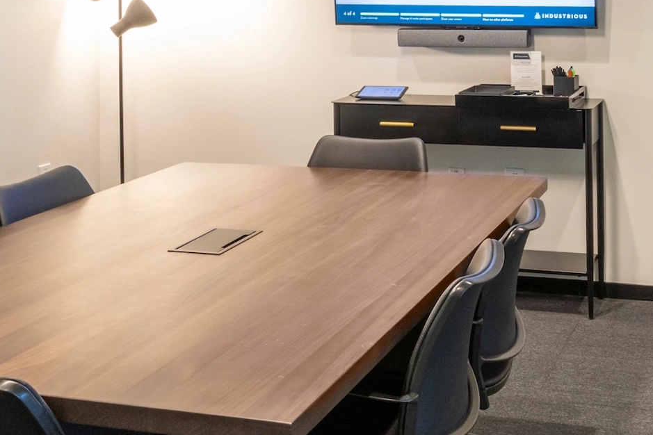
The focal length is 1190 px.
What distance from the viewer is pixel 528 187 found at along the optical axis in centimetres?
405

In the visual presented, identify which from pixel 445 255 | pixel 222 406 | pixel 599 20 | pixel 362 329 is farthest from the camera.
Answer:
pixel 599 20

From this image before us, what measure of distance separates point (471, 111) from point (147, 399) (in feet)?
11.6

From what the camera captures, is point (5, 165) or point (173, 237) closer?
point (173, 237)

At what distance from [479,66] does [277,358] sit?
370 cm

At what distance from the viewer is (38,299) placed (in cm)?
260

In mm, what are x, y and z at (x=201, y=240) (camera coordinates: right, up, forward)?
(-337, -62, 3191)

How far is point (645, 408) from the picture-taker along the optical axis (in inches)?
165

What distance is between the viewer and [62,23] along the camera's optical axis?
5876 mm

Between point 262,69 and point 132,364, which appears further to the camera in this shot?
point 262,69

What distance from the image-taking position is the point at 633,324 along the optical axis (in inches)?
205

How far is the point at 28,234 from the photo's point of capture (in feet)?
10.8

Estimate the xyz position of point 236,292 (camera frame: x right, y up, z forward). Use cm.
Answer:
(-20, -17, 266)

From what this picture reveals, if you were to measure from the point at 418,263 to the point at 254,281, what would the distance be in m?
0.43

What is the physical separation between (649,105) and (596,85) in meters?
0.25

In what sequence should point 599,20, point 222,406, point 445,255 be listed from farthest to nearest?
point 599,20, point 445,255, point 222,406

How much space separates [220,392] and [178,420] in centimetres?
11

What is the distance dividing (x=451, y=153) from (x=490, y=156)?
19 cm

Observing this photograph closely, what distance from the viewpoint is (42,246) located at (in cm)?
314

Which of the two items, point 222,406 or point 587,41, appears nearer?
point 222,406

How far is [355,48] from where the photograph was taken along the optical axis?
230 inches

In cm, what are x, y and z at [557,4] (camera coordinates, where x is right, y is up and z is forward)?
(102, 95, 539)

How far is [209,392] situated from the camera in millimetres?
2015
